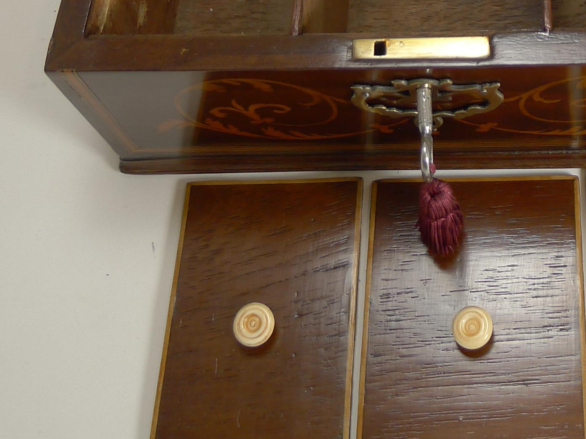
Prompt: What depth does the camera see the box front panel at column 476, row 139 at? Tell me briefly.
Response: I'd say 59.3 centimetres.

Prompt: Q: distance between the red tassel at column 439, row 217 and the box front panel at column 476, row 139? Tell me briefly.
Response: I'd say 4.6 centimetres.

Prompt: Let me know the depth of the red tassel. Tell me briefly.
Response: The red tassel sits about 56.0 centimetres away.

